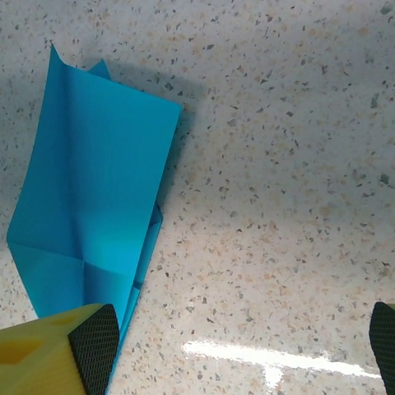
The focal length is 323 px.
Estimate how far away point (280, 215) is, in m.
0.15
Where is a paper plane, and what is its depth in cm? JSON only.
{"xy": [90, 197], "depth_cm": 17.2}
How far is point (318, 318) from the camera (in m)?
0.14
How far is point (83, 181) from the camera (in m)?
0.17
